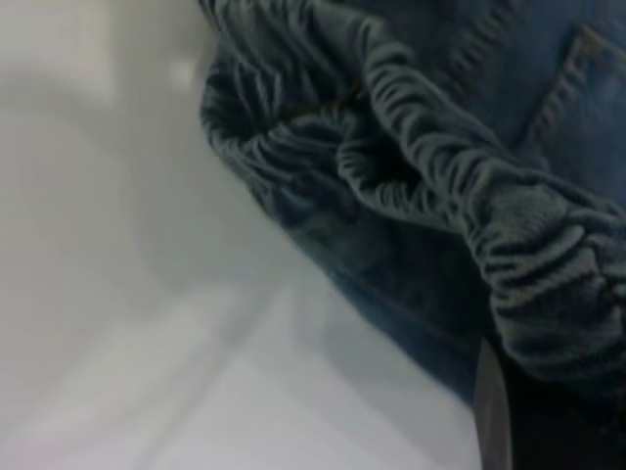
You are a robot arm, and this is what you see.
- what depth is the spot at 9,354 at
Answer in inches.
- 6.0 inches
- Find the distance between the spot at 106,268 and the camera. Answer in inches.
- 6.3 inches
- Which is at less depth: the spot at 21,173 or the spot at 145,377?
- the spot at 21,173
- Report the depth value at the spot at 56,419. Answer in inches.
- 6.4 inches
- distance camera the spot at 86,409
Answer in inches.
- 6.5 inches
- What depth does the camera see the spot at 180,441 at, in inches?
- 6.9 inches
